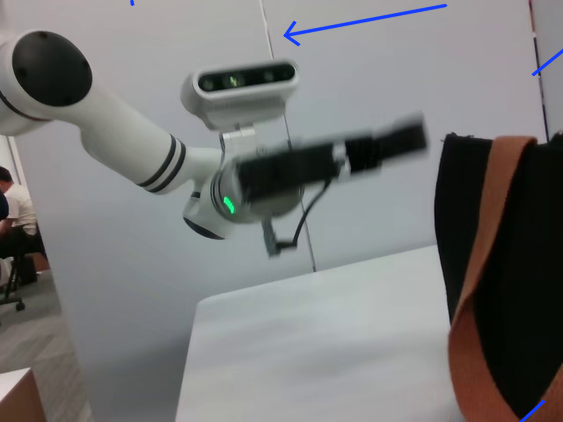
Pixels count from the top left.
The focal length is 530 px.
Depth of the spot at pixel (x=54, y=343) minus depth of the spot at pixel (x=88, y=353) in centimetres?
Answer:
180.8 centimetres
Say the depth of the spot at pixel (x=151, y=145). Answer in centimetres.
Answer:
49.8 centimetres
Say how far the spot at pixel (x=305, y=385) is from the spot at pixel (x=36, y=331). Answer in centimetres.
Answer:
275.0 centimetres
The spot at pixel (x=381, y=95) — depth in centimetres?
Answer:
79.5 centimetres
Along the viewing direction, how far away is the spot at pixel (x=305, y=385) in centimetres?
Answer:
51.9 centimetres
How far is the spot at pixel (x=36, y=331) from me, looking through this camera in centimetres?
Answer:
286.6 centimetres
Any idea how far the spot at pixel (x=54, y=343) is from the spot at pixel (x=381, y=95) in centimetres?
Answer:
238.5 centimetres
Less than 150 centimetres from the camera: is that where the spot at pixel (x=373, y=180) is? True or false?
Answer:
True
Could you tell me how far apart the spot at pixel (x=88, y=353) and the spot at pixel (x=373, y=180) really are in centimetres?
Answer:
51.2 centimetres
